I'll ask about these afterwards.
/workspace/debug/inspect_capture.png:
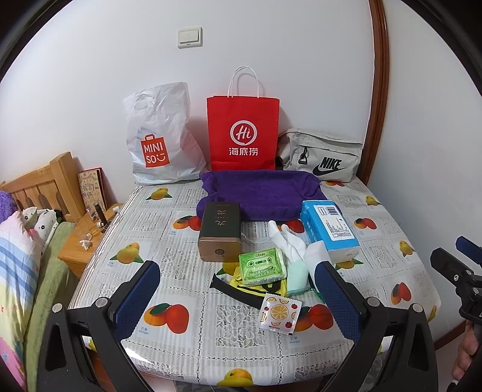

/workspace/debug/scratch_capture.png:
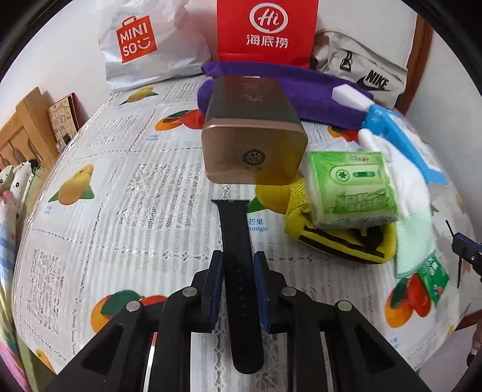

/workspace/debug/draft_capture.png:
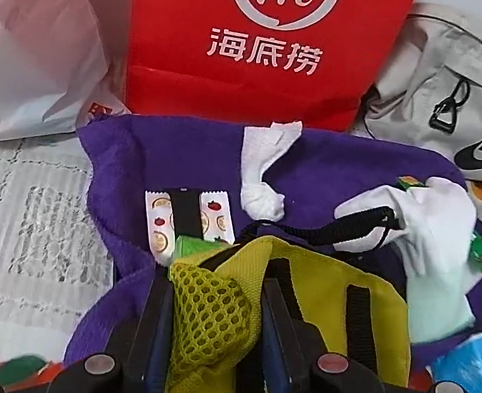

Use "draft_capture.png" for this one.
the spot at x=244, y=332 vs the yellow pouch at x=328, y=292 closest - the spot at x=244, y=332
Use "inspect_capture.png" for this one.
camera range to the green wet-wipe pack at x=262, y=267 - 28.6 centimeters
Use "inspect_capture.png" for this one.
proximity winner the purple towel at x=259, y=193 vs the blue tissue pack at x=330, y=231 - the blue tissue pack
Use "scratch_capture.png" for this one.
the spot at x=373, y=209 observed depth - 9.8 centimeters
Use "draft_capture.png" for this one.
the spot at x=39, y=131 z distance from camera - 27.8 centimeters
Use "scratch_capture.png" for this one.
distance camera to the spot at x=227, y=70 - 30.3 centimeters
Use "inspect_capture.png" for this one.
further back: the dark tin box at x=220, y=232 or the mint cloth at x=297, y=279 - the dark tin box
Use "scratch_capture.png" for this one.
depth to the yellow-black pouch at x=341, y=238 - 11.9 centimeters
